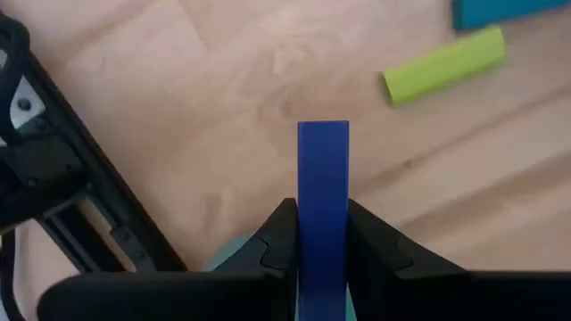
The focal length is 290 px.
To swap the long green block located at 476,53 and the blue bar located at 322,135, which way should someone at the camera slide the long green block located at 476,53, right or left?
left

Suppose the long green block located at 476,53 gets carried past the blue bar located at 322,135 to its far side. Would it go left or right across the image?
left

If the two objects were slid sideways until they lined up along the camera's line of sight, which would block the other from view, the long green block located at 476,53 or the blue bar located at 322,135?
the blue bar

